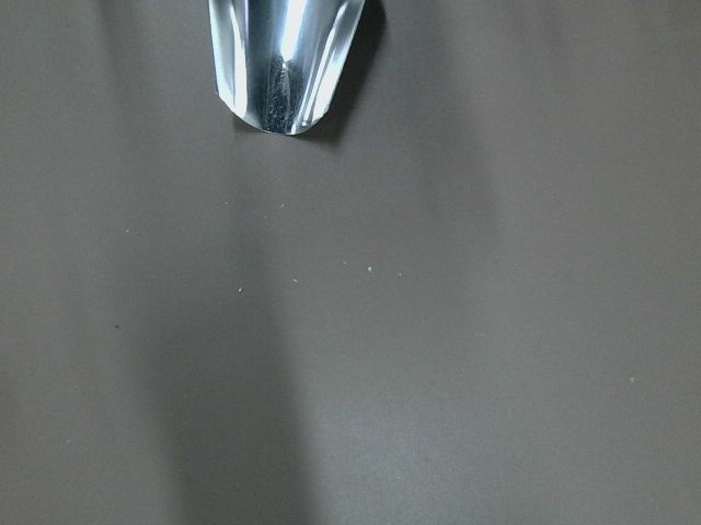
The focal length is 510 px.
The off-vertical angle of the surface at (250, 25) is 83 degrees.
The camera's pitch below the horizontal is 88 degrees.
